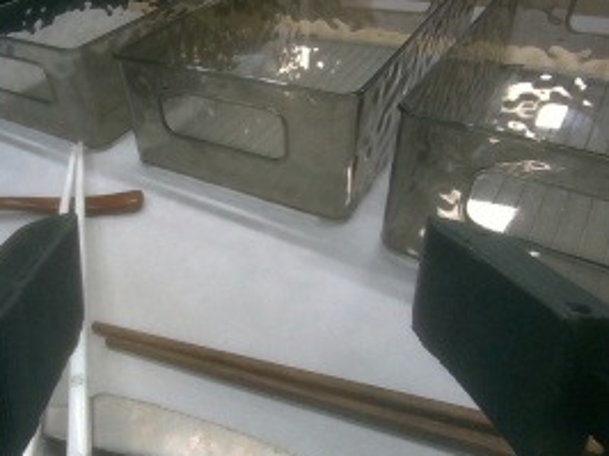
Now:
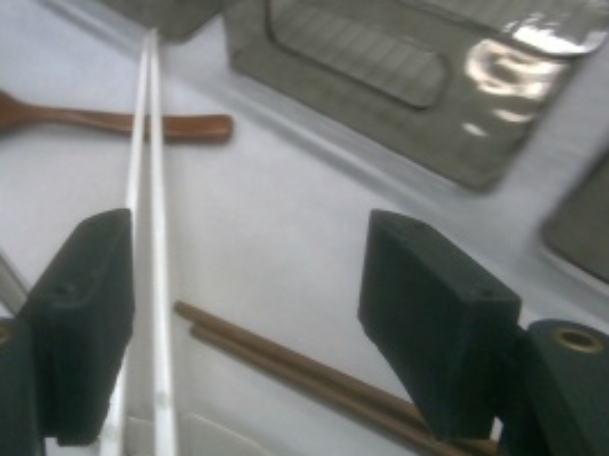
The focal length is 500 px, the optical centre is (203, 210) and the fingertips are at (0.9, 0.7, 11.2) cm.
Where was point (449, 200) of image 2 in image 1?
[316, 229]
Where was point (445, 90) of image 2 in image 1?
[288, 141]
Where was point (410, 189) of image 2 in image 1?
[285, 226]
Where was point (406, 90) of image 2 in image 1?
[266, 149]
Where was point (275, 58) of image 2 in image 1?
[173, 145]
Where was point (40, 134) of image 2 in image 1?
out of view
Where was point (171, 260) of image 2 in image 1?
[90, 294]
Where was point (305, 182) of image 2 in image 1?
[203, 230]
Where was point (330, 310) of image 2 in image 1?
[226, 314]
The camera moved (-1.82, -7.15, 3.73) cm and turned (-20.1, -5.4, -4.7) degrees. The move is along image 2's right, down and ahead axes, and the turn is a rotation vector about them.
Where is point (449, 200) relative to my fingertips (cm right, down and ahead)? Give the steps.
Match in image 1: (316, 229)
Lens distortion: small
Corrected for the turn = (316, 229) rotated by (20.1, 5.4, 4.7) degrees = (379, 59)
Disparity in y = 59 - 200 = -141 px
Pixels from centre = 59 - 210 = -151 px
Depth = (focal length * move down - pixels from centre * move ahead) / disparity = (500 * (-7.15) - (-151) * 3.73) / (-141) = (-3575 - (-563.23)) / (-141) = -3011.77 / (-141) = 21.4 cm
Right of the camera = (x - centre x) * depth / focal length = (449 - 203) * 21.4 / 500 = 10.5 cm
Down from the camera = (y - centre y) * depth / focal length = (200 - 210) * 21.4 / 500 = -0.4 cm
Offset = (right, down, depth) - fingertips = (10.5, -0.4, 21.4) - (0.9, 0.7, 11.2) = (9.6, -1.1, 10.2) cm
Between the fingers? no
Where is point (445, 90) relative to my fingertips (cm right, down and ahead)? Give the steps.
Match in image 1: (288, 141)
Lens distortion: small
Corrected for the turn = (288, 141) rotated by (20.1, 5.4, 4.7) degrees = (365, -48)
Disparity in y = -48 - 90 = -138 px
Pixels from centre = -48 - 210 = -258 px
Depth = (focal length * move down - pixels from centre * move ahead) / disparity = (500 * (-7.15) - (-258) * 3.73) / (-138) = (-3575 - (-962.34)) / (-138) = -2612.66 / (-138) = 18.9 cm
Right of the camera = (x - centre x) * depth / focal length = (445 - 203) * 18.9 / 500 = 9.1 cm
Down from the camera = (y - centre y) * depth / focal length = (90 - 210) * 18.9 / 500 = -4.5 cm
Offset = (right, down, depth) - fingertips = (9.1, -4.5, 18.9) - (0.9, 0.7, 11.2) = (8.2, -5.2, 7.7) cm
Between the fingers? no
